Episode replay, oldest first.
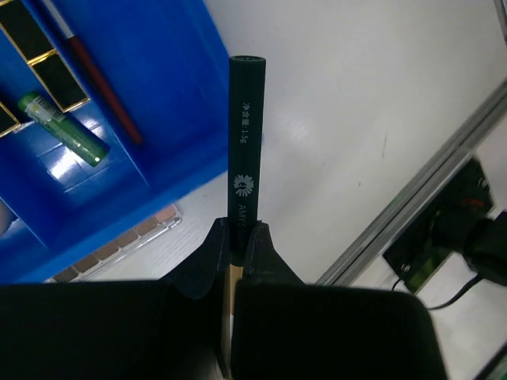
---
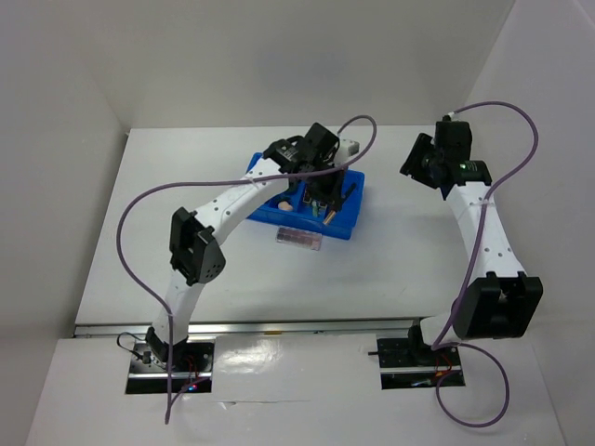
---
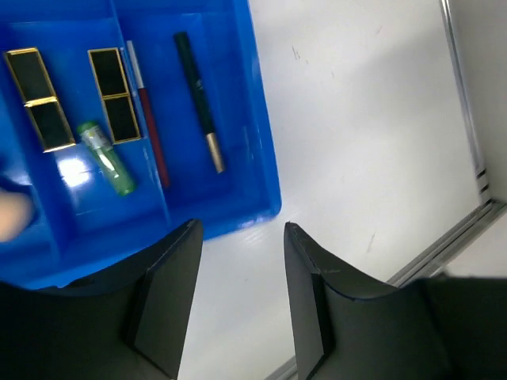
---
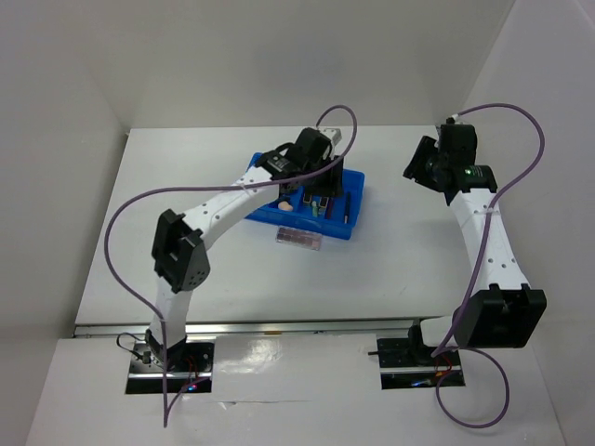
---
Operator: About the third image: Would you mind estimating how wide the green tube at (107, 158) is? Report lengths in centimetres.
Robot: 1.6 centimetres
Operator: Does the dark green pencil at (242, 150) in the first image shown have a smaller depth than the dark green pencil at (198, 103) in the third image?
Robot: yep
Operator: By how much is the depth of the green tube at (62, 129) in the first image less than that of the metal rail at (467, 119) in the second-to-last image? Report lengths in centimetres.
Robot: 23.3 centimetres
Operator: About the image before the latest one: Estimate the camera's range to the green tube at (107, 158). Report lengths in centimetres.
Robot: 26.1 centimetres
